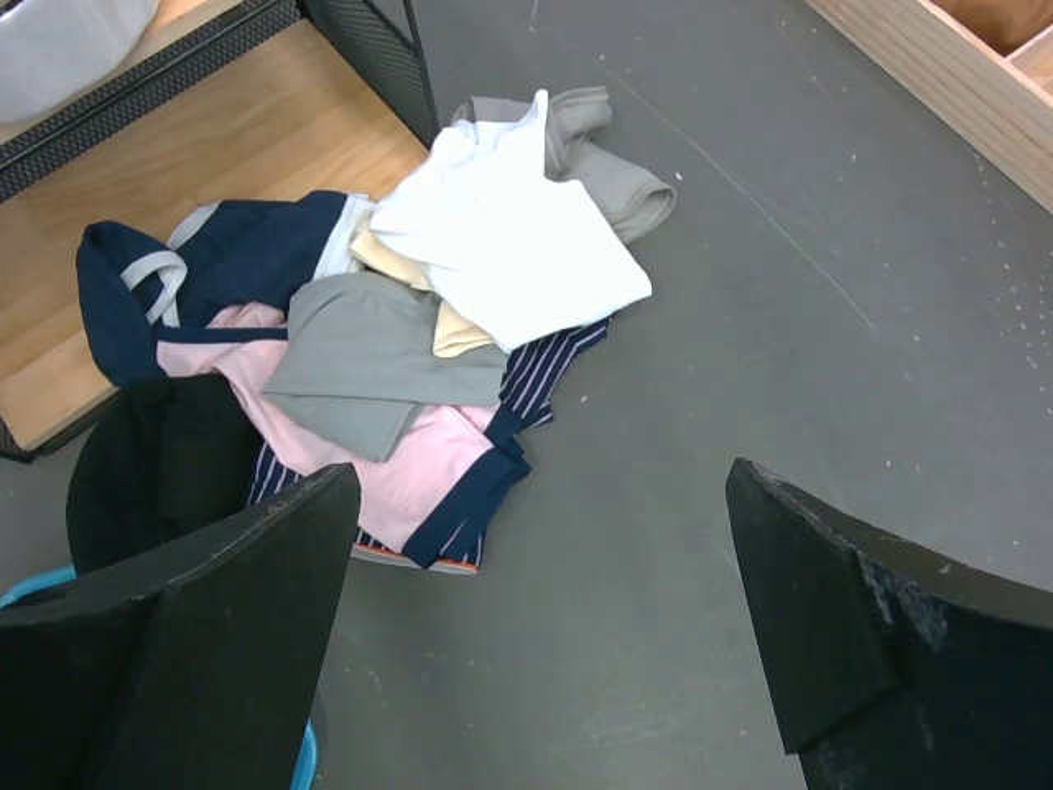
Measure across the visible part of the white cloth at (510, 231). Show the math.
Real size ≈ 9.4 cm
Opposite edges: (428, 277), (584, 191)
Size in pixels = sqrt((584 - 428)^2 + (277 - 191)^2) = 178 px
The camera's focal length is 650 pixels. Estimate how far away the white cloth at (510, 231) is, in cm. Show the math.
Distance from the camera = focal length * real size / size in pixels = 650 * 9.4 / 178 = 34.3 cm
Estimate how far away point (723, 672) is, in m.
0.317
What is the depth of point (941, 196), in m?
0.397
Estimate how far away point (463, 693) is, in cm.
31.7
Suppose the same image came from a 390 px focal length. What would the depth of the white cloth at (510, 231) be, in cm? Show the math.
Distance from the camera = focal length * real size / size in pixels = 390 * 9.4 / 178 = 20.6 cm
